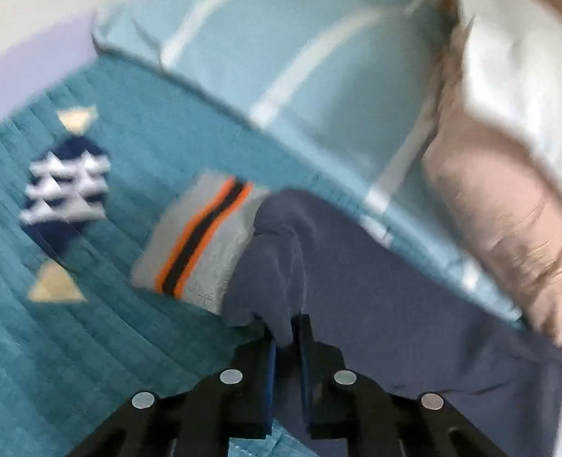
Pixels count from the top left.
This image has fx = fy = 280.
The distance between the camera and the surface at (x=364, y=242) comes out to 18.0 centimetres.
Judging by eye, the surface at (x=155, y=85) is 21.1 centimetres from the camera.
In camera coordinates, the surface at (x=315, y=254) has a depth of 16.3 centimetres.
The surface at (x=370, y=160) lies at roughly 20.7 centimetres from the camera.
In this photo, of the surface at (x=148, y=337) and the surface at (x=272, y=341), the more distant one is the surface at (x=148, y=337).
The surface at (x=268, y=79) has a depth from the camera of 20.0 centimetres.
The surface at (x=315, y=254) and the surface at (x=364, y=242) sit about 3.9 centimetres from each other.
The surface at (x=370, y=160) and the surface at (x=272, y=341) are 16.1 centimetres apart.
